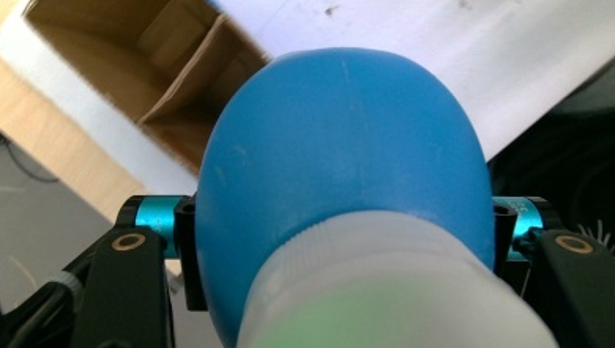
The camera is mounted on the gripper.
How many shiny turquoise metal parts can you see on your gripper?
There are two shiny turquoise metal parts, one on each side.
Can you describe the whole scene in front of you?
I'm holding a rounded blue object, which looks like a bottle, with a pale, whitish top that has a faint green tint. Behind it are an open cardboard box with a divider inside and a white surface, with light wood and a grey area towards the left.
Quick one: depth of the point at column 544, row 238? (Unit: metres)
about 0.084 metres
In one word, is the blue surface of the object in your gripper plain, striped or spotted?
Plain
